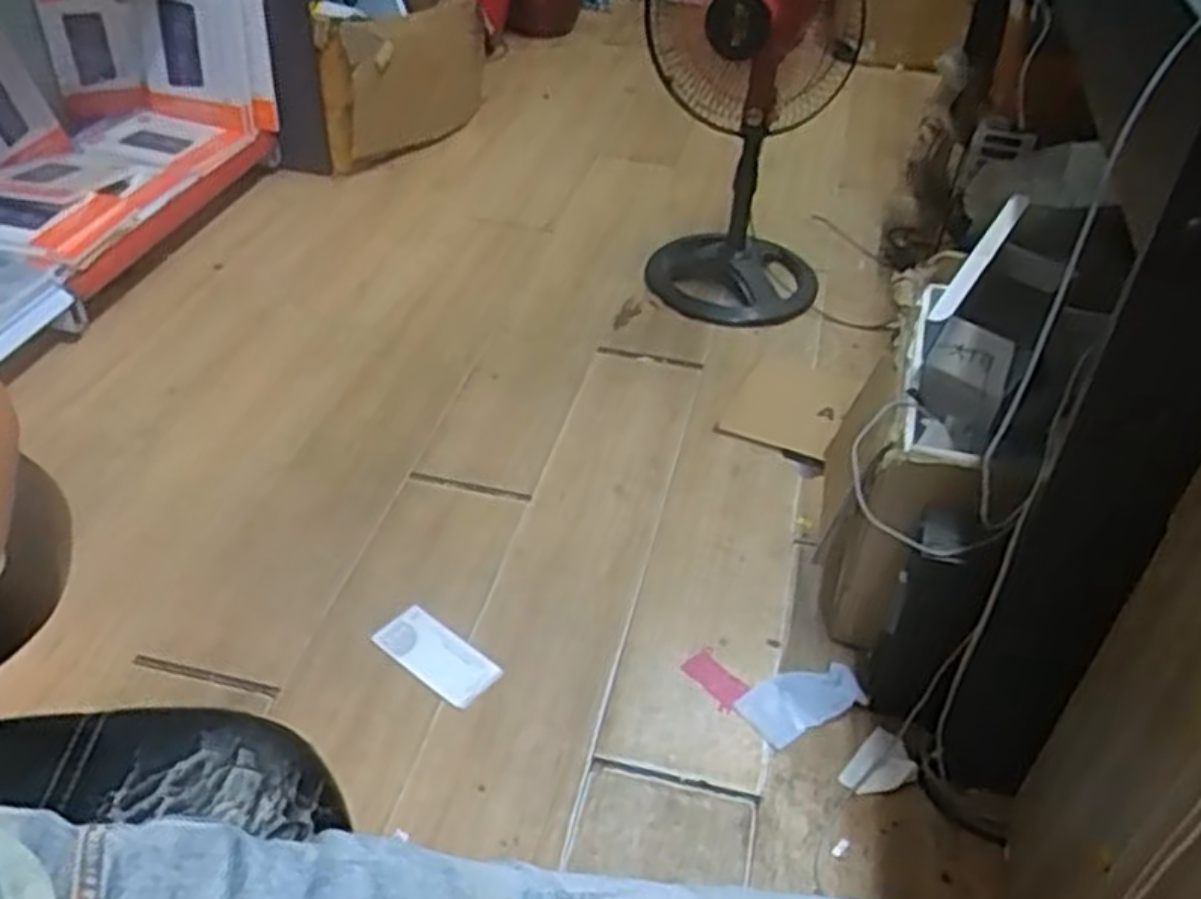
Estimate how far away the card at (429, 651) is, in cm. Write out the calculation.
Edge pixels: (392, 619), (484, 692)
Actual size ≈ 14.3 cm
Apparent size = √((484 − 392)² + (692 − 619)²) = 117 px
Focal length ≈ 990 px
Distance = focal length × actual size / apparent size = 990 × 14.3 / 117 = 121.0 cm
